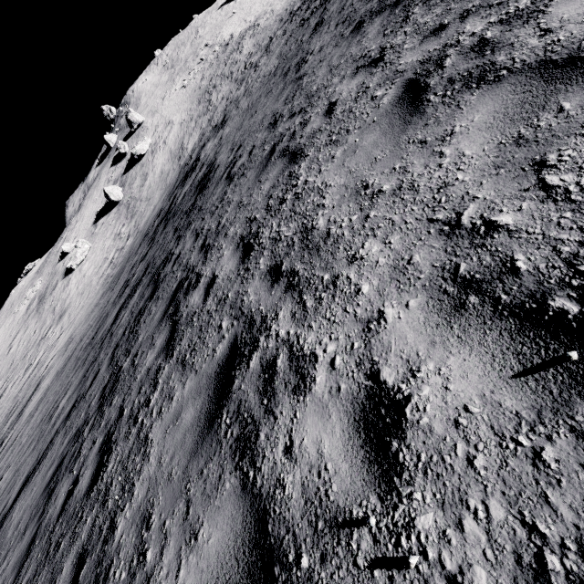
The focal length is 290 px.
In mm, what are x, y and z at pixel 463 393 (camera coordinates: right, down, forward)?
(918, 546, 1566)

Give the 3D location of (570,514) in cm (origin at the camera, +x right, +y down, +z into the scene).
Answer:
(106, 85, 111)

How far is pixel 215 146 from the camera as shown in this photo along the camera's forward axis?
17516 mm

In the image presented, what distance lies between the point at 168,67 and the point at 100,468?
76.8 meters

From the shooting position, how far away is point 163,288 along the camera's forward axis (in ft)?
26.0

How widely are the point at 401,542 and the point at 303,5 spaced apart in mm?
30389

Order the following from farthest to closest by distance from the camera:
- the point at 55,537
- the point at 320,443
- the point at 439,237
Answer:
1. the point at 55,537
2. the point at 439,237
3. the point at 320,443

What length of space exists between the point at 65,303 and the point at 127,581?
37.1 metres

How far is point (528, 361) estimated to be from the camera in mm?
1442

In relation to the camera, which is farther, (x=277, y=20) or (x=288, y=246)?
(x=277, y=20)

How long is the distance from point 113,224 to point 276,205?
37.3 meters

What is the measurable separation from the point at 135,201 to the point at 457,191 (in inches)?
1531

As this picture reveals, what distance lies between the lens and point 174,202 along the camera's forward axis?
720 inches

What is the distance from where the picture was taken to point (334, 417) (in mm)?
2033

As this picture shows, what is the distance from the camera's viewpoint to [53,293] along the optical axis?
34.6 meters

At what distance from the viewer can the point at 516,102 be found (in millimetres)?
2381

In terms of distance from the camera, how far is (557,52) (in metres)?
2.35

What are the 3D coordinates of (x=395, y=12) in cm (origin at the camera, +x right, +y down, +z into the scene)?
(210, -567, 592)

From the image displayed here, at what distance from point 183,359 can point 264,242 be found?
2.14 meters

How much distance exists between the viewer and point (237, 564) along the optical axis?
1938 millimetres

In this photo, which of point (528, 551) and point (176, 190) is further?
point (176, 190)

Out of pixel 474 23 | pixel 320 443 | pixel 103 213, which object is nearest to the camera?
pixel 320 443

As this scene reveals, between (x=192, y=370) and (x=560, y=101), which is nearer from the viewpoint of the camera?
(x=560, y=101)
